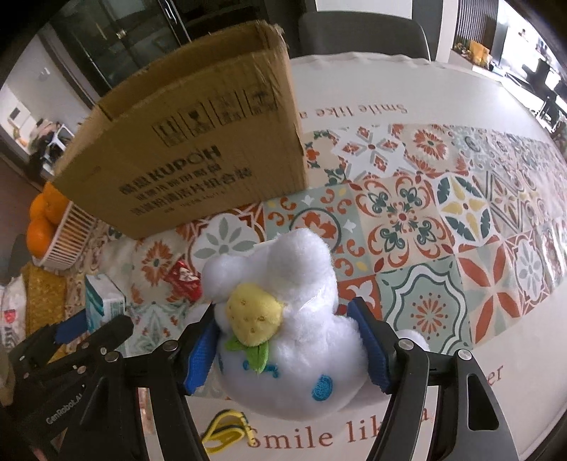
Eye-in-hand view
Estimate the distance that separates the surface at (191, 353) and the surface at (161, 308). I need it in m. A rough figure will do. 0.17 m
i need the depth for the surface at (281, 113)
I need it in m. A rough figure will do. 0.12 m
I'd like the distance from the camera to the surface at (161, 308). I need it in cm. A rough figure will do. 20 cm
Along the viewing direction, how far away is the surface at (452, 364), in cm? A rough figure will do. 6 cm
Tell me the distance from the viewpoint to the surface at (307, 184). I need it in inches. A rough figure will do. 8 in
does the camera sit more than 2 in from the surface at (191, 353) yep
